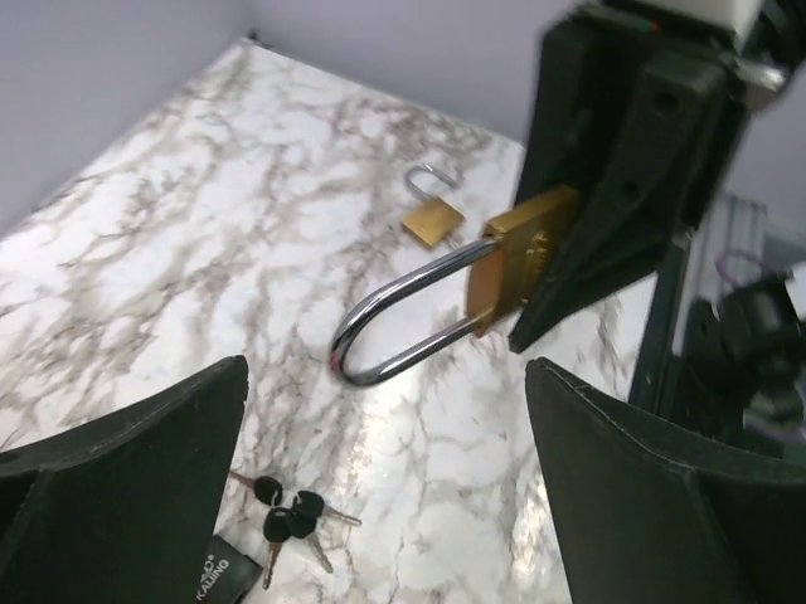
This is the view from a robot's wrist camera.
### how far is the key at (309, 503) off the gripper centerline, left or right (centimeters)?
Left: 7.9 centimeters.

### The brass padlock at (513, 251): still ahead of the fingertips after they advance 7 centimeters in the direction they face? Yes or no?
No.

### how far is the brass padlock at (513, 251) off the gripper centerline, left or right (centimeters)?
Right: 4.5 centimeters.

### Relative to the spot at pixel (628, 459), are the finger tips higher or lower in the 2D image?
Higher.

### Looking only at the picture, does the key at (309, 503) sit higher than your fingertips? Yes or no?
No.

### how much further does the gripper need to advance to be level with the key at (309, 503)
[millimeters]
About 64 millimeters.

